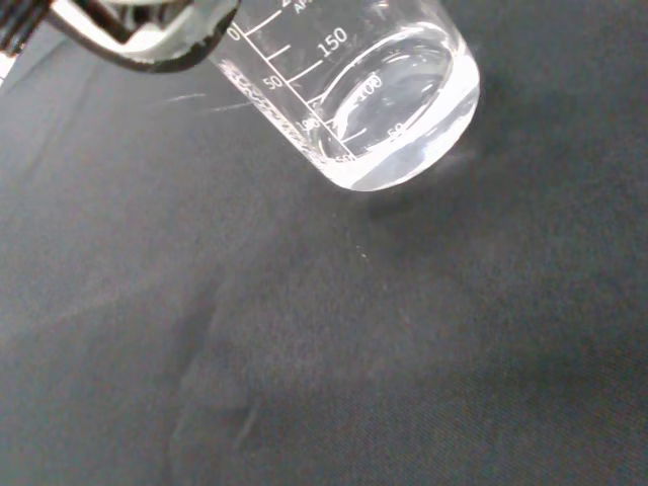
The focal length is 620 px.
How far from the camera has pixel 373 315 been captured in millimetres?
178

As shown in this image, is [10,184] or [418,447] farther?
[10,184]

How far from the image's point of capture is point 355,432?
160 millimetres

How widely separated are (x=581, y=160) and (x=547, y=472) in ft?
0.265

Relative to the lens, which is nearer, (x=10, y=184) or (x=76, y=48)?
(x=10, y=184)

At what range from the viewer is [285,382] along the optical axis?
0.607ft

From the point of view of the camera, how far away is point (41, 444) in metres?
0.248

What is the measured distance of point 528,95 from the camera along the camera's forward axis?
188 mm

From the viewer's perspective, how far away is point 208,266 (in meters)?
0.245

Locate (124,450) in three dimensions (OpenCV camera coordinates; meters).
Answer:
(-0.069, 0.071, 0.214)

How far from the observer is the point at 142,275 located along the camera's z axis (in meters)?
0.273

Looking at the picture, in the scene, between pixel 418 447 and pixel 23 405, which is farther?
pixel 23 405

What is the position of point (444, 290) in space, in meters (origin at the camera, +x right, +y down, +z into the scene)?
(0.032, 0.012, 0.167)

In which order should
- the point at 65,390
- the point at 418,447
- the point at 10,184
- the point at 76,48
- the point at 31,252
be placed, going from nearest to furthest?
the point at 418,447
the point at 65,390
the point at 31,252
the point at 10,184
the point at 76,48

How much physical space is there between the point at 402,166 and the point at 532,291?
0.207 ft

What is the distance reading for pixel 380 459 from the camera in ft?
0.497

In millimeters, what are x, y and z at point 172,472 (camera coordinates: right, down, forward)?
(-48, 71, 194)

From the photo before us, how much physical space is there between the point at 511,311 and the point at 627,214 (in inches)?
1.38

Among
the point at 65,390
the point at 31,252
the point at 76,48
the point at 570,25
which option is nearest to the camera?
the point at 570,25

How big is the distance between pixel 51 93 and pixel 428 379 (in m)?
0.496

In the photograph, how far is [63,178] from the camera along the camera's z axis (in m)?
0.406

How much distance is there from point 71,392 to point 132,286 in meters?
0.050

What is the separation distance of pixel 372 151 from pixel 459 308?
0.058m
